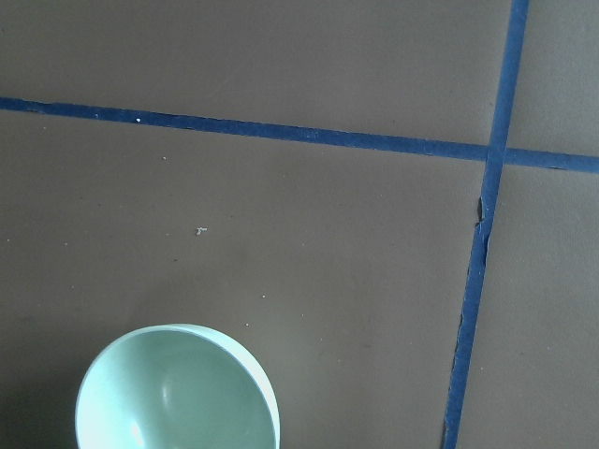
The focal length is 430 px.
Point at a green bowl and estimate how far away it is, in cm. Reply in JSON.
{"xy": [171, 385], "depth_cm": 31.9}
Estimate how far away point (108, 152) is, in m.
0.331
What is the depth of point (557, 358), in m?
0.278
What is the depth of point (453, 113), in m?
0.283
